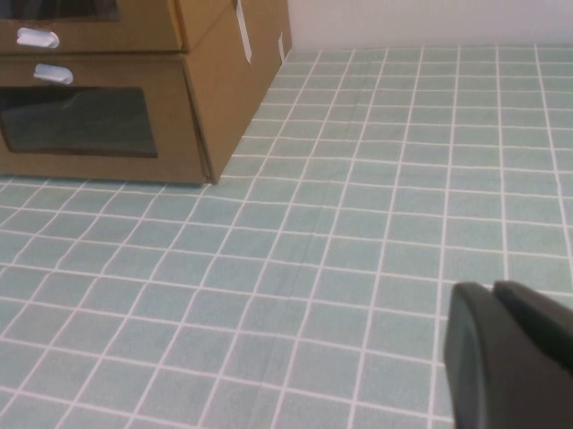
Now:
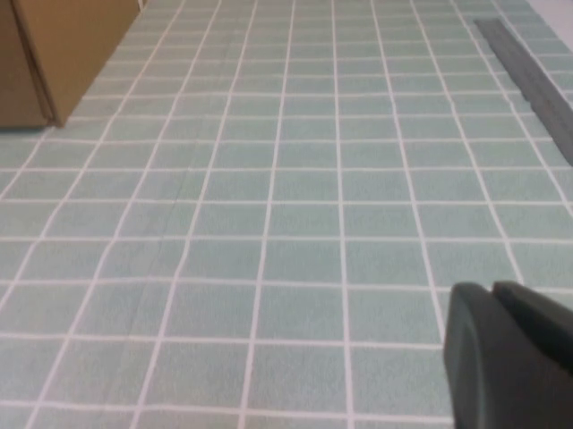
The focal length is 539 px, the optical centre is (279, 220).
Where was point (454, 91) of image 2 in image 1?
[565, 171]
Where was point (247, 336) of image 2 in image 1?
[350, 397]
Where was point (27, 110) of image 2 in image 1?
[190, 171]
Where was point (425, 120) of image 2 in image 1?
[531, 201]
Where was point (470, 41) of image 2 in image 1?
out of view
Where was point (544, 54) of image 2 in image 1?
out of view
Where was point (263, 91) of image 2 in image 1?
[383, 158]
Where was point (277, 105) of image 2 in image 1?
[394, 174]
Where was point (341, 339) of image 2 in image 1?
[426, 411]
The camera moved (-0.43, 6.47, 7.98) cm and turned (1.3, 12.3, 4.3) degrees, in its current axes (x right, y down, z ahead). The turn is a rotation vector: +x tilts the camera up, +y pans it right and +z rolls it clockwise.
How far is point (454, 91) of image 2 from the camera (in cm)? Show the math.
Same point in image 1: (565, 171)
Lens distortion: small
With the camera's turn undone = (565, 171) rotated by (-1.3, -12.3, -4.3) degrees = (426, 171)
Parallax in y = 171 − 91 = 80 px
Pixels from centre = 171 − 220 = -49 px
Depth = (focal length × move down − pixels from centre × move ahead) ÷ parallax = (539 × 6.47 − (-49) × 7.98) ÷ 80 = (3487.33 − (-391.02)) ÷ 80 = 3878.35 ÷ 80 = 48.5 cm
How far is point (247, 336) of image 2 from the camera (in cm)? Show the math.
Same point in image 1: (350, 397)
Lens distortion: small
With the camera's turn undone = (350, 397) rotated by (-1.3, -12.3, -4.3) degrees = (248, 408)
Parallax in y = 408 − 336 = 72 px
Pixels from centre = 408 − 220 = 188 px
Depth = (focal length × move down − pixels from centre × move ahead) ÷ parallax = (539 × 6.47 − 188 × 7.98) ÷ 72 = (3487.33 − 1500.24) ÷ 72 = 1987.09 ÷ 72 = 27.6 cm
